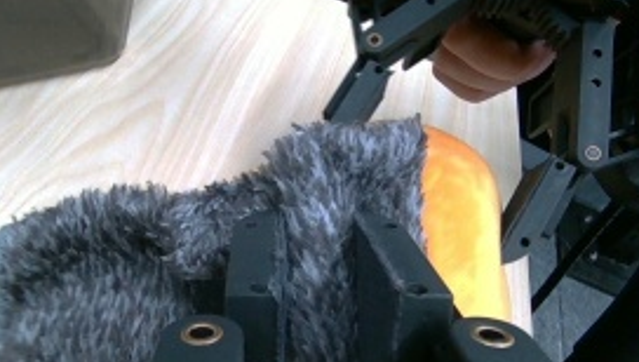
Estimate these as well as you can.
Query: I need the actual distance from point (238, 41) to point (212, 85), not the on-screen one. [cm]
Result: 5.8 centimeters
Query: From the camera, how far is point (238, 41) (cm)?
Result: 36.7 centimeters
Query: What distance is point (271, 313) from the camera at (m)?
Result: 0.075 meters
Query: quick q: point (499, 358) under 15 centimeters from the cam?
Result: yes
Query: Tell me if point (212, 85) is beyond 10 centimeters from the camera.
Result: yes
